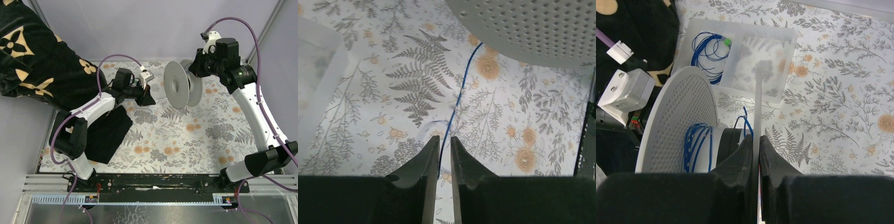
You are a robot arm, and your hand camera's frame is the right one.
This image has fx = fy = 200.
How much further from the lens than the spot at pixel <701, 193> is the spot at pixel <872, 158>? Tell me briefly.
The spot at pixel <872, 158> is 14.7 inches farther back.
Not the pixel distance, the real one: how far is the spot at pixel <813, 161> from the translucent plastic bin at <777, 65>? Tell me briefly.
About 9.9 inches apart.
Which is at less depth: the spot at pixel <813, 161> or the translucent plastic bin at <777, 65>? Tell me briefly.
The spot at pixel <813, 161>, I think.
Compare the depth of the spot at pixel <687, 139> and the spot at pixel <598, 74>. Which is farther? Tell me briefly.
That would be the spot at pixel <598, 74>.
